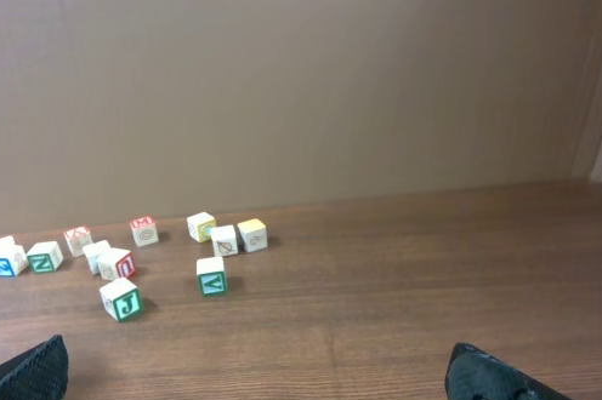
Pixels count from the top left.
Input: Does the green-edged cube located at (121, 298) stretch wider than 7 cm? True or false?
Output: False.
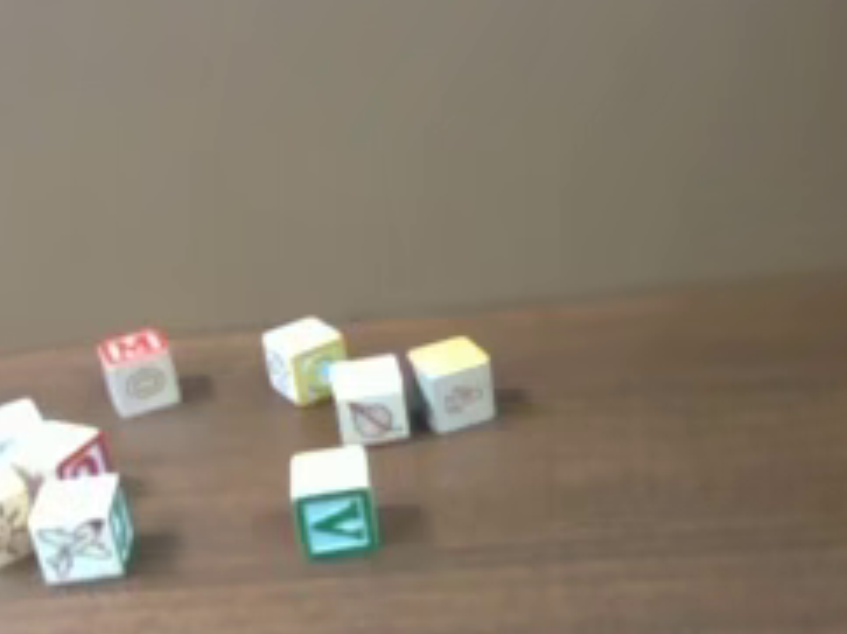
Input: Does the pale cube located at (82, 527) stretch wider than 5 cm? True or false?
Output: False.
